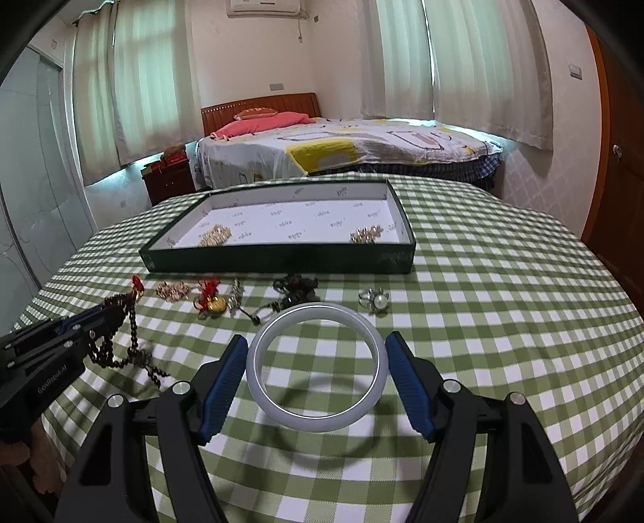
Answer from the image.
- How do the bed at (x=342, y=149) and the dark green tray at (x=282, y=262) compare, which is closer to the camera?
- The dark green tray
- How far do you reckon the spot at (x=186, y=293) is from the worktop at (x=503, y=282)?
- 0.342 meters
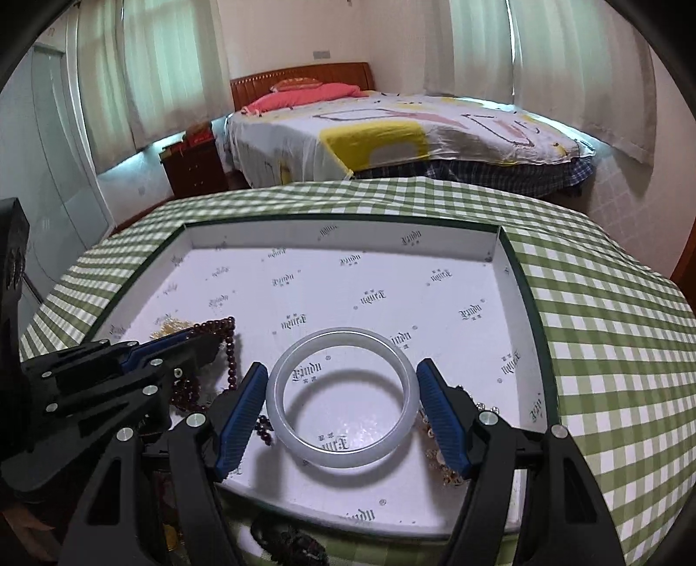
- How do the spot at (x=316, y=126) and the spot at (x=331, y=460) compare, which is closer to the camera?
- The spot at (x=331, y=460)
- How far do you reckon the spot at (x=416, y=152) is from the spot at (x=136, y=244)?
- 0.539 meters
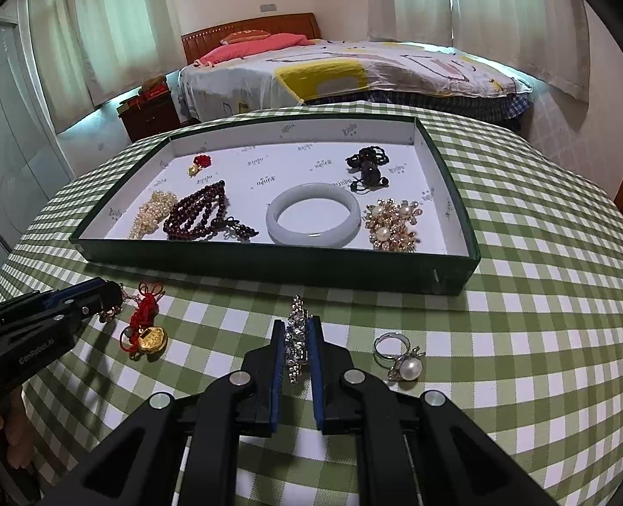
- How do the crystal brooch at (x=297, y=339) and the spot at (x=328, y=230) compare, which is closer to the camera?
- The crystal brooch at (x=297, y=339)
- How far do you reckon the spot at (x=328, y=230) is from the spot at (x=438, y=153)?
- 0.118 meters
